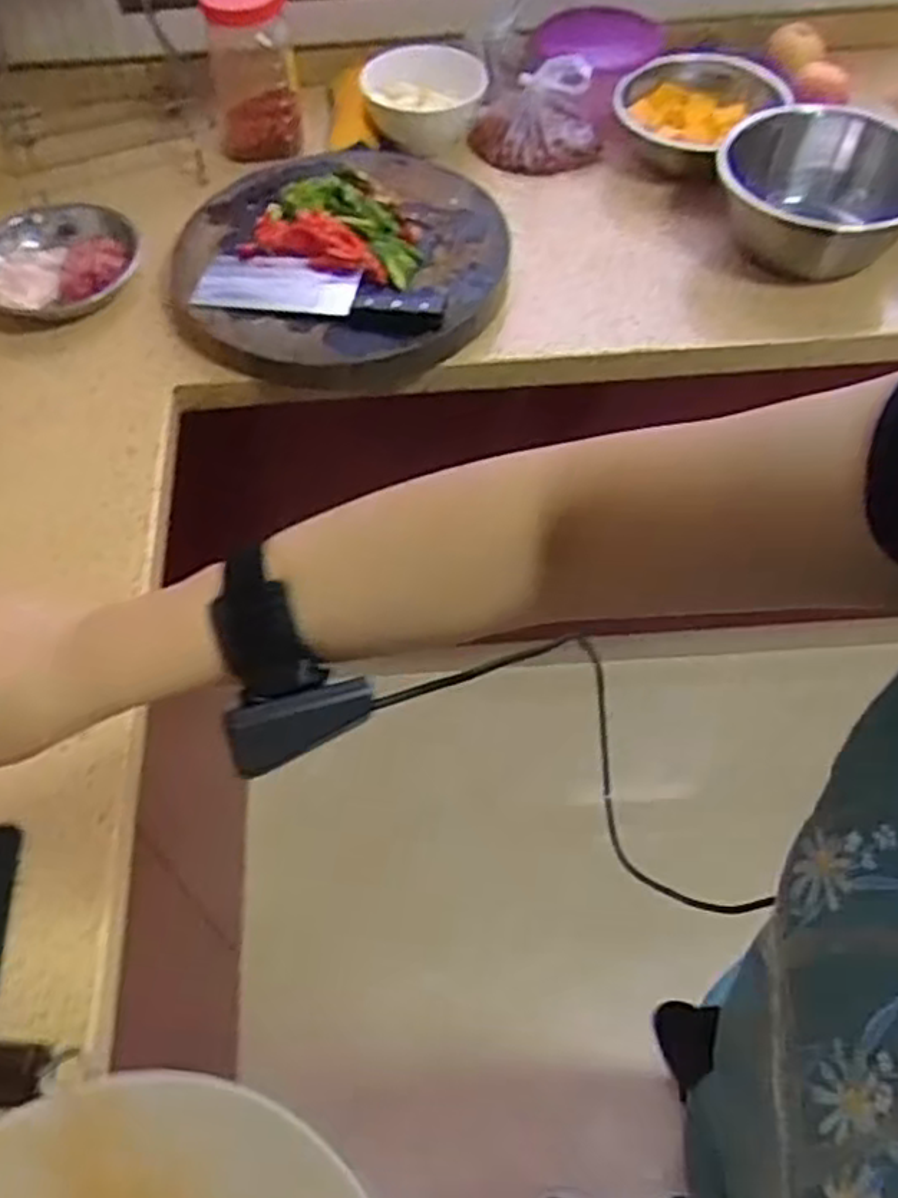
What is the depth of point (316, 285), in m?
1.006
